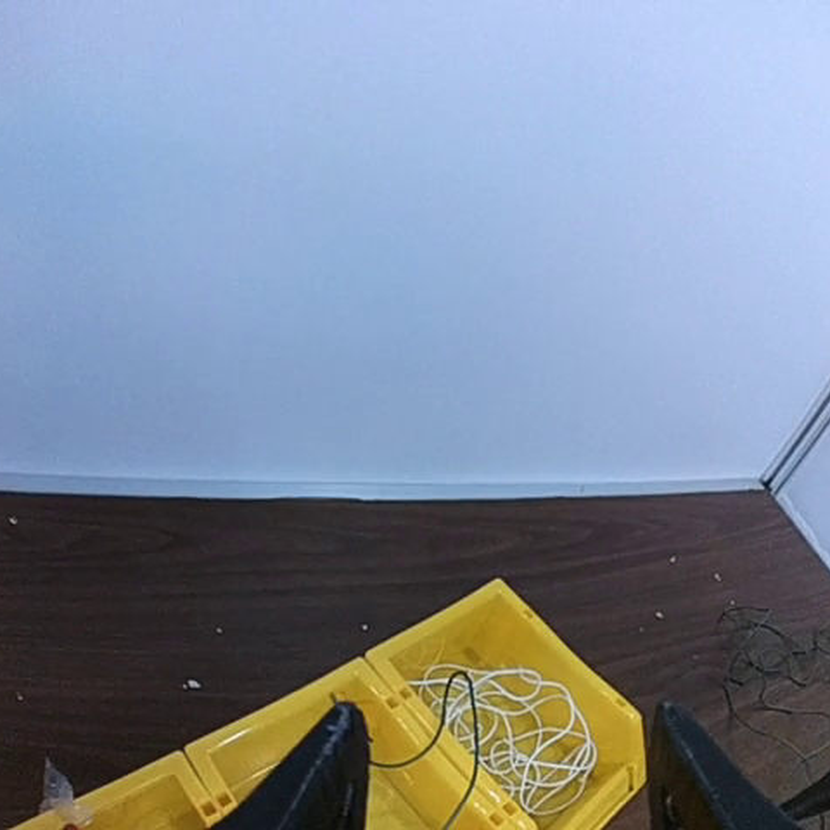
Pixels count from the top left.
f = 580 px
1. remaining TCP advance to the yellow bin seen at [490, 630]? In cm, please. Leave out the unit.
24.8
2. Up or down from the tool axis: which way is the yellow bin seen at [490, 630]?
down
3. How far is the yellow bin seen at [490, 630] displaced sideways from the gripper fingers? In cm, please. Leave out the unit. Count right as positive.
-1.2
